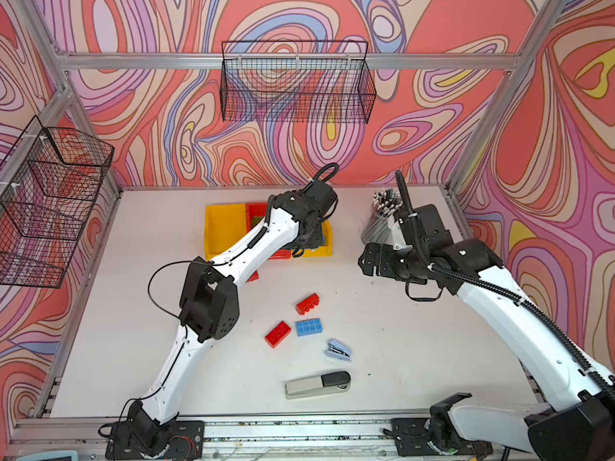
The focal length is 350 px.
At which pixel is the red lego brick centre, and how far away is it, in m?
(275, 338), 0.886 m
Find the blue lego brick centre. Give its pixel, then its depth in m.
(303, 327), 0.896 m
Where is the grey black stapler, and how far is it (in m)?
(330, 383), 0.777 m
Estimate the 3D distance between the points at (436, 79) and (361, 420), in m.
0.91
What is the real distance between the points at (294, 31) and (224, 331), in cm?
75.6
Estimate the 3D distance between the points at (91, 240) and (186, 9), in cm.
73.3
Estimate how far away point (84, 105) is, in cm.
103.0
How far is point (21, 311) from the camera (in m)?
0.81
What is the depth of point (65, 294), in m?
0.98
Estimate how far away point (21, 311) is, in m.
0.81
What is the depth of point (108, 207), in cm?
124.4
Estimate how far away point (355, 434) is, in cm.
76.3
